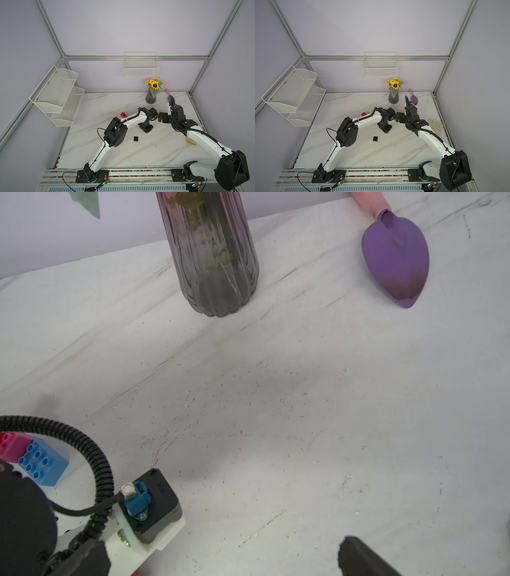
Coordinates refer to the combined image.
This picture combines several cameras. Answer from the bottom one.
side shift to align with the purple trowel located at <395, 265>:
Right by 0.193 m.
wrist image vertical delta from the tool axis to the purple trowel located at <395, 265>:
Up by 0.097 m.
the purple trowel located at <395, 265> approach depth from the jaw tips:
0.253 m.
